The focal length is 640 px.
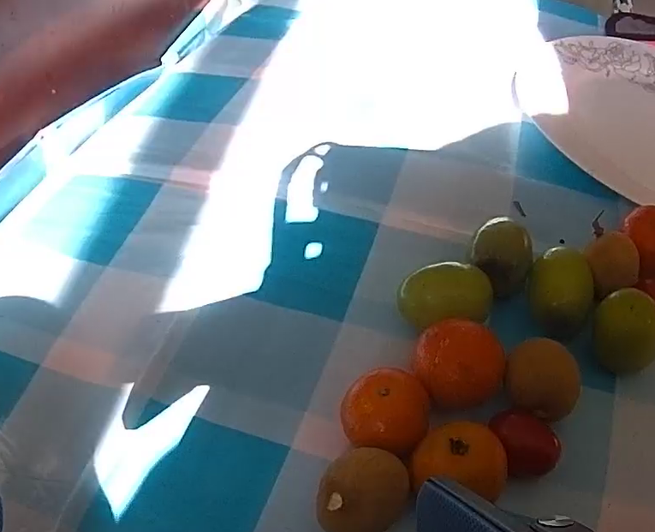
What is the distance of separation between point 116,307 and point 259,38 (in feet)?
0.821

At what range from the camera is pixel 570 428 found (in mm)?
217

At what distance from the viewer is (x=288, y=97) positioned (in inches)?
14.43

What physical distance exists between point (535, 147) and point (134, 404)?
0.791 ft

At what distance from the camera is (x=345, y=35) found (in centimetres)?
42.5

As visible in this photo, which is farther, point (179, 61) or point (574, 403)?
point (179, 61)

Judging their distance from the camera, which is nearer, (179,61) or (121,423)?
(121,423)

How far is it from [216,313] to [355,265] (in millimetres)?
62

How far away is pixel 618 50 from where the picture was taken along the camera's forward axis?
0.393m

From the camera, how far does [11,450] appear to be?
0.212 m

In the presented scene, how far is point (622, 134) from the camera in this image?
335mm

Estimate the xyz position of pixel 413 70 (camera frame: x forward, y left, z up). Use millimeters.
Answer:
(387, -56, 122)

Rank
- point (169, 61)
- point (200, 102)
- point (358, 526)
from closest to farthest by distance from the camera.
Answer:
point (358, 526) → point (200, 102) → point (169, 61)

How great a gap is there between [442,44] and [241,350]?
0.276 m

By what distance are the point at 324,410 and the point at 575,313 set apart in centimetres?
10.2

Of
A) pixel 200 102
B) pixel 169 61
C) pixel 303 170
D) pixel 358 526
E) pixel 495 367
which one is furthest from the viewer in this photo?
pixel 169 61

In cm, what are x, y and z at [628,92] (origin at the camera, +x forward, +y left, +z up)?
(36.8, -19.5, 11.3)

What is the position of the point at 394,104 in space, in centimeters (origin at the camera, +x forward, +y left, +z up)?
(35.8, -4.0, 9.2)

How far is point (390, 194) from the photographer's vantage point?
301mm

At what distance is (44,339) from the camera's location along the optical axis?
24.9 centimetres

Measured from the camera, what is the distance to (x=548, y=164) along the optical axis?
319 millimetres

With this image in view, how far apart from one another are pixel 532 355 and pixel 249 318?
11.1 centimetres

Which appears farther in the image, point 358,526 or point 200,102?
point 200,102
